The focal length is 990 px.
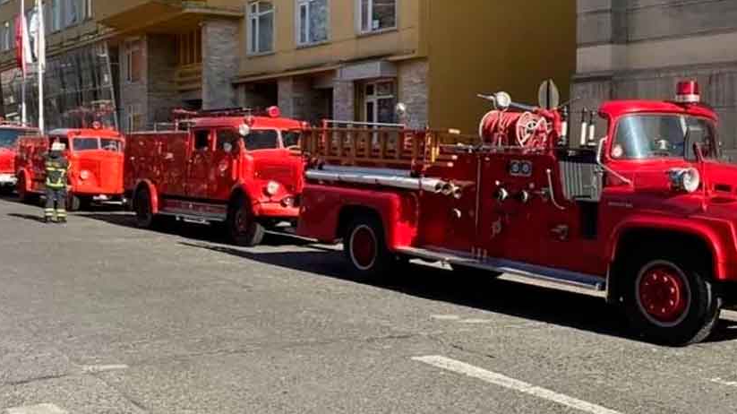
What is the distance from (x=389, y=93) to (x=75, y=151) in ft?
26.9

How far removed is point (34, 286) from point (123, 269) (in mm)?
1800

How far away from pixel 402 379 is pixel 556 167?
3381 mm

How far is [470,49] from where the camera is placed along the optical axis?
989 inches

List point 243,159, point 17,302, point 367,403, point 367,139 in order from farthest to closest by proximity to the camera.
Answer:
point 243,159
point 367,139
point 17,302
point 367,403

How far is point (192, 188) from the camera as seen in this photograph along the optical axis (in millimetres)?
18046

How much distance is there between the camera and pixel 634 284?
28.2 feet

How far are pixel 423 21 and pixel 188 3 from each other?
11.8 metres

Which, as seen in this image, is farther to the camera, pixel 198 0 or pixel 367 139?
pixel 198 0

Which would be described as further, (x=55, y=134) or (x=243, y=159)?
(x=55, y=134)

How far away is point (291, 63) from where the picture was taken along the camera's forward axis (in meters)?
30.2

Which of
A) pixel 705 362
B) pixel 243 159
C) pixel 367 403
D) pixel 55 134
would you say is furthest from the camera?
pixel 55 134

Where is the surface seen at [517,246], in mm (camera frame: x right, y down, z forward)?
(1513, 406, 10025)

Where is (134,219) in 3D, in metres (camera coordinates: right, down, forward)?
(-5.25, 0.27, 22.32)

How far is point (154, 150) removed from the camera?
19393 mm

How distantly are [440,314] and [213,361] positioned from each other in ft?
9.68

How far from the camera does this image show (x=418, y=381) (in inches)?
273

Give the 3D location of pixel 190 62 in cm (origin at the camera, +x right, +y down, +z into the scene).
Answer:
(-677, -549, 3767)

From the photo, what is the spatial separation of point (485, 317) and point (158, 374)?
364 centimetres

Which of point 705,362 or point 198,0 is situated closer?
point 705,362

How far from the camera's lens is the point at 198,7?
3282 centimetres

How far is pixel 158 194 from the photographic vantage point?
63.4 ft

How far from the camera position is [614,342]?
8.44m
